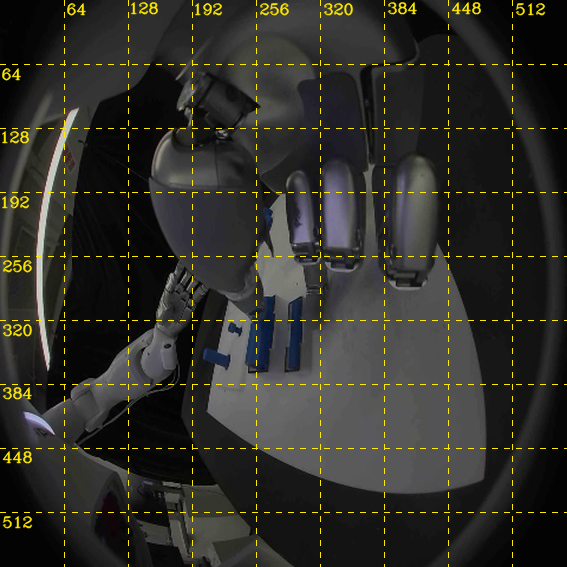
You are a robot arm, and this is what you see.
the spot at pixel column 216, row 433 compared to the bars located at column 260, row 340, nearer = bars located at column 260, row 340
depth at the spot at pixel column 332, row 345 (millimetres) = 121
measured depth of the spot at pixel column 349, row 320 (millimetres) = 117
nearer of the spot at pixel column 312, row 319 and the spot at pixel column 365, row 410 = spot at pixel column 365, row 410
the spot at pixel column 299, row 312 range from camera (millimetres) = 150
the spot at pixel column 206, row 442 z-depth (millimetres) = 245
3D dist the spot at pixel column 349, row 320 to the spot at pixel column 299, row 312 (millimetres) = 49
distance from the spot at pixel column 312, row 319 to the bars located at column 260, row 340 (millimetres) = 55
